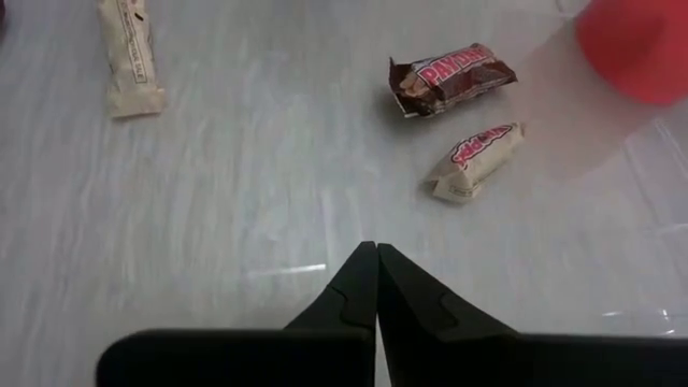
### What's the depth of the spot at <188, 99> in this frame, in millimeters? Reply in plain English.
The spot at <188, 99> sits about 190 mm away.

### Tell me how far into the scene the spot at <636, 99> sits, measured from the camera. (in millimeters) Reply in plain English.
Close to 271 mm.

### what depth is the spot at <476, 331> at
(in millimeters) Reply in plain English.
Its depth is about 57 mm.

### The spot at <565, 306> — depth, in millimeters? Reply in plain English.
Depth: 193 mm.

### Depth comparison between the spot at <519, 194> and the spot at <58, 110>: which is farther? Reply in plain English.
The spot at <519, 194> is deeper.

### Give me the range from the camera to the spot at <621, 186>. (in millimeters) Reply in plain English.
I'd say 235 mm.

